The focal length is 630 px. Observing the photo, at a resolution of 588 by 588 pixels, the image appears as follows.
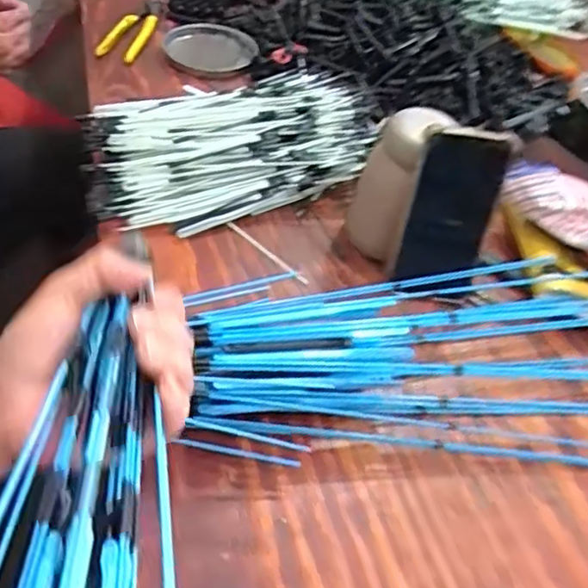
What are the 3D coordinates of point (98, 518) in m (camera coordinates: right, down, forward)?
(-0.078, 0.083, 0.263)

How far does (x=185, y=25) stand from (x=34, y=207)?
366 millimetres

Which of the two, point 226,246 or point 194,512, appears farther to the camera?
point 226,246

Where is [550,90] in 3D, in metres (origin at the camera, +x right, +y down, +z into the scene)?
(0.367, -0.304, 0.961)

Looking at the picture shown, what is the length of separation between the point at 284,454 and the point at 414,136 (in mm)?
277

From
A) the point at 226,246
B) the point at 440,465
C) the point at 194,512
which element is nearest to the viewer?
the point at 194,512

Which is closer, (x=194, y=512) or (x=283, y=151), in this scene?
(x=194, y=512)

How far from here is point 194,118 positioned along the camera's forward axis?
65.1 centimetres

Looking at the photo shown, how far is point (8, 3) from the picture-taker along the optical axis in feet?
2.383

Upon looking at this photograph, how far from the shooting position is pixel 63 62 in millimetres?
1633

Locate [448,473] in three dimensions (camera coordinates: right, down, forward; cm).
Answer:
(10.4, 11.8, 53.2)

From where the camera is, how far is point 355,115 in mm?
693

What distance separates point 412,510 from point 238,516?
0.402 ft

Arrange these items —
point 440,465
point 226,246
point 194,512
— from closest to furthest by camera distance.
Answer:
point 194,512 < point 440,465 < point 226,246

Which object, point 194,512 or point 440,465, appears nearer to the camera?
point 194,512

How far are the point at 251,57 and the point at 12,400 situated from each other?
0.673m

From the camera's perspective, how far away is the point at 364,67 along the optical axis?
2.675 ft

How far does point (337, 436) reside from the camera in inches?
20.55

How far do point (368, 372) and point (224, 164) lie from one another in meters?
0.254

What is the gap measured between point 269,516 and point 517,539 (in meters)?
0.169

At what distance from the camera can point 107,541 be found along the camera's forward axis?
0.845ft

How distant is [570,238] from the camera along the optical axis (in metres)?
0.664

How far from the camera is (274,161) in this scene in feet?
2.144
